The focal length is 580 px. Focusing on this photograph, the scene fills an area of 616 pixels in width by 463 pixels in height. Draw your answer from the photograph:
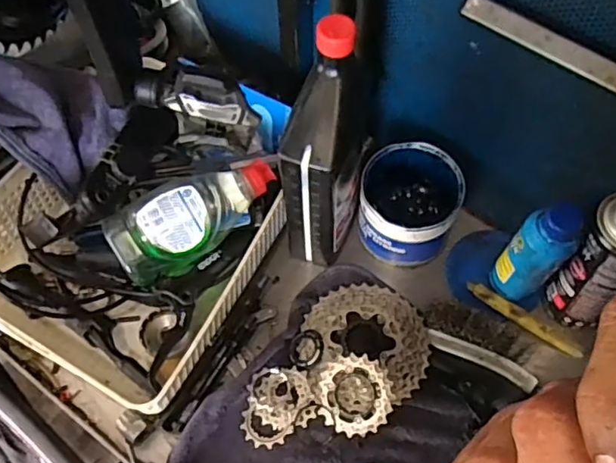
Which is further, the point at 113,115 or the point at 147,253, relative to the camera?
the point at 113,115

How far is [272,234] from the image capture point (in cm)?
62.8

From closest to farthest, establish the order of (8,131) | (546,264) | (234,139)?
(234,139), (546,264), (8,131)

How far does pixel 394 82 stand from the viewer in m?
0.595

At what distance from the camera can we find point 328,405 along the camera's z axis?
543 millimetres

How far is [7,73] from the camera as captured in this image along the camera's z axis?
575 mm

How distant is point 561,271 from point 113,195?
42.7 cm

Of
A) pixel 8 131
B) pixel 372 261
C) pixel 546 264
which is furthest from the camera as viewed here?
pixel 372 261

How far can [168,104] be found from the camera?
15.54 inches

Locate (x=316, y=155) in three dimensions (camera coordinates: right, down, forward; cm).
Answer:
(0.7, -6.1, 47.2)

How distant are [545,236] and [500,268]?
0.091 metres

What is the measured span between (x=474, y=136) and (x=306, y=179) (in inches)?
8.10

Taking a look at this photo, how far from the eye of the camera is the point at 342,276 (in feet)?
2.022

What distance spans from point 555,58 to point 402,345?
0.290 metres

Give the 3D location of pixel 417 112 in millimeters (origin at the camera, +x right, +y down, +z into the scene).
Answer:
(115, -125, 609)

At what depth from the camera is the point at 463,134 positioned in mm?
595

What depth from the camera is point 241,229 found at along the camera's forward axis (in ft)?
1.889

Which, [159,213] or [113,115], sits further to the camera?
[113,115]

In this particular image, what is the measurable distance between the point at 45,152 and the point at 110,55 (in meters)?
0.257

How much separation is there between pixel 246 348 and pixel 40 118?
0.298 metres

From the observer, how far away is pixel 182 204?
0.541 metres

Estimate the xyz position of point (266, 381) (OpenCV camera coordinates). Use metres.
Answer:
(-0.040, 0.143, 0.554)
